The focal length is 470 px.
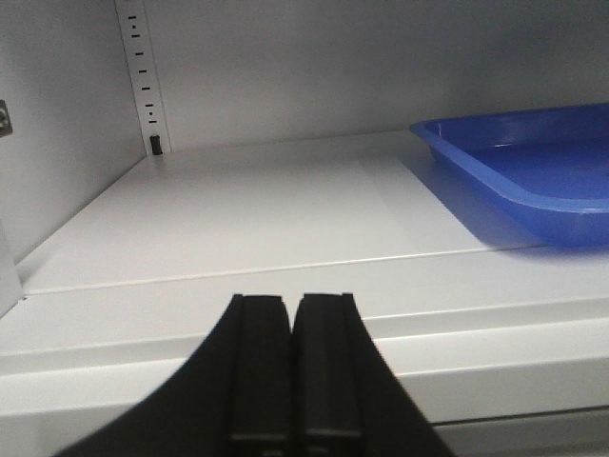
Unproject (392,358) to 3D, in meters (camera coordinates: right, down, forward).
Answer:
(0.036, 0.056, 0.178)

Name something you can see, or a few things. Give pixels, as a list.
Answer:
- tray (533, 189)

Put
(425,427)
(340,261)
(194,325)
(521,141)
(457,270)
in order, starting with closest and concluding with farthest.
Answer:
1. (425,427)
2. (194,325)
3. (457,270)
4. (340,261)
5. (521,141)

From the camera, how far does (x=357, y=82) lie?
0.572 meters

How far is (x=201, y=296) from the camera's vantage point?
0.230m

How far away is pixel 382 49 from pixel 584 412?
0.470 meters

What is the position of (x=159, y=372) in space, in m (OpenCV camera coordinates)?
(-0.053, 0.063, 0.183)

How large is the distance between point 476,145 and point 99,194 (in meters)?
0.354

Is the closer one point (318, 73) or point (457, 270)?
point (457, 270)

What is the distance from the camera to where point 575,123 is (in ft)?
1.455

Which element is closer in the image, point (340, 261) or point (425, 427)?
point (425, 427)

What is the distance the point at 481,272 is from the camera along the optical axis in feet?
0.744

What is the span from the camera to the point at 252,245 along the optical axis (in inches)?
11.24

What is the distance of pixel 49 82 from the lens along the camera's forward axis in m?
0.353

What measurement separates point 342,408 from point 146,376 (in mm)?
127

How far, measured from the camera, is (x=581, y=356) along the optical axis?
0.171 metres

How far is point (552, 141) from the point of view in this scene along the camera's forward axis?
1.456 feet

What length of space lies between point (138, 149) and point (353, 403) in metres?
0.527
